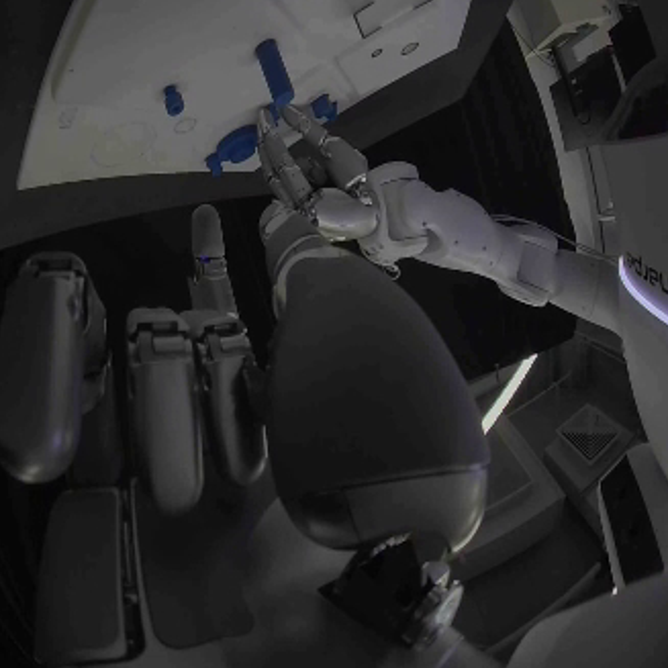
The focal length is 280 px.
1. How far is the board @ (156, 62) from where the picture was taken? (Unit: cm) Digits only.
10
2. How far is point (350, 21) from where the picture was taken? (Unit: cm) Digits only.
17
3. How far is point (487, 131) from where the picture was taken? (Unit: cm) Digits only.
115
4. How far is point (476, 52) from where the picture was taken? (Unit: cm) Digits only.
34
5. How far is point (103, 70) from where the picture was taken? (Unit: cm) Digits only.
8
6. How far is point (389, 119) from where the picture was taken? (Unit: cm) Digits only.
54
